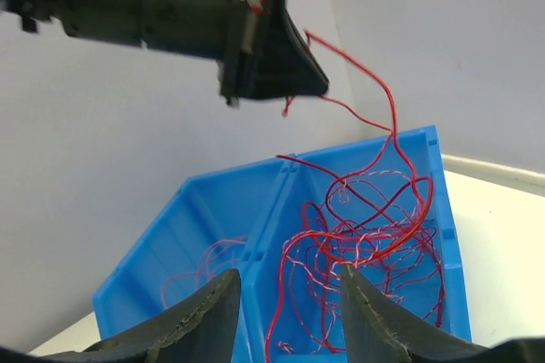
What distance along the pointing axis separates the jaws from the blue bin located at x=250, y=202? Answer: 23.8 cm.
